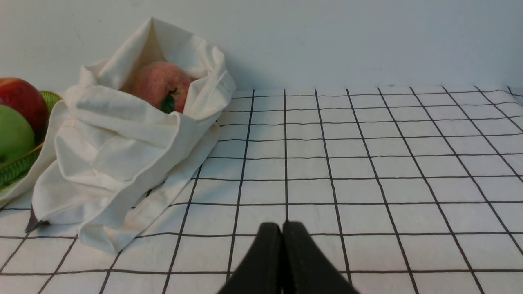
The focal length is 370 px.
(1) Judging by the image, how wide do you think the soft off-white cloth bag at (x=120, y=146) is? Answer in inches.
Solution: Around 6.1 in, I'd say.
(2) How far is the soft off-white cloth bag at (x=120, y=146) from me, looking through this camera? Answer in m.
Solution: Approximately 0.372 m.
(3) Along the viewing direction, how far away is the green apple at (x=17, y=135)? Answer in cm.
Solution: Maybe 42.7 cm.
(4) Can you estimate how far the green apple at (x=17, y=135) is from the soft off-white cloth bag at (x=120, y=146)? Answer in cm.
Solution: They're about 15.2 cm apart.
